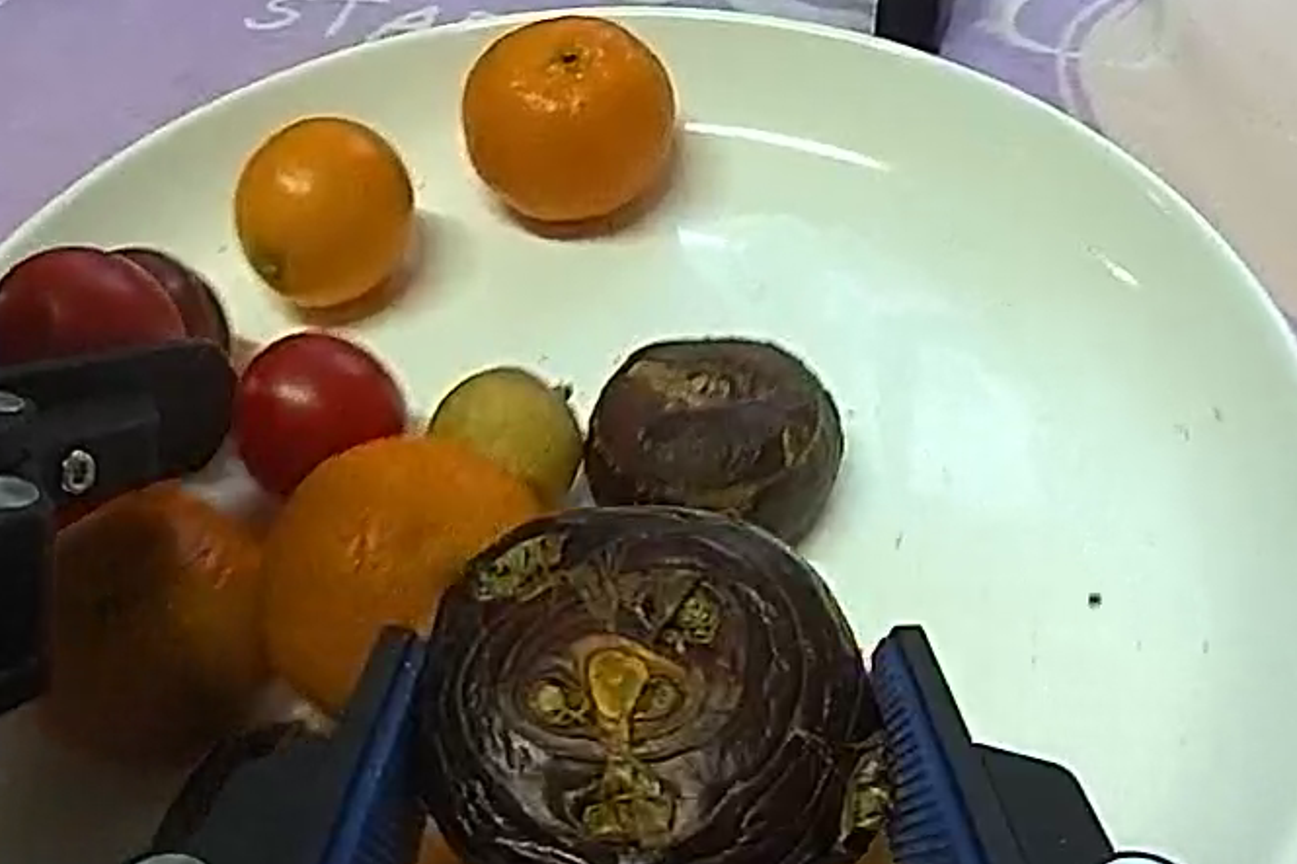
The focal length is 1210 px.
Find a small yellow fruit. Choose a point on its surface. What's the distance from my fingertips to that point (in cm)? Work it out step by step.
Where the fingertips would meet: at (666, 685), depth ≈ 12.9 cm
Small yellow fruit: at (504, 410), depth ≈ 19.0 cm
Forward = object depth − fingertip depth = 19.0 − 12.9 = 6.1 cm
Right of the fingertips ≈ -2.5 cm
Down from the fingertips ≈ -2.7 cm
Distance = √(forward² + right² + down²) = √(6.1² + (-2.5)² + (-2.7)²) = 7.1 cm
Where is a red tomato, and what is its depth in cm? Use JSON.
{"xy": [318, 392], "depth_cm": 19.1}
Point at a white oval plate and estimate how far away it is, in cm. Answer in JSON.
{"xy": [1099, 482], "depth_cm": 20.1}
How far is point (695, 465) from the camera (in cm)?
18.5
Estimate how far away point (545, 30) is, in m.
0.248
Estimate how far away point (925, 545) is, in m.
0.197
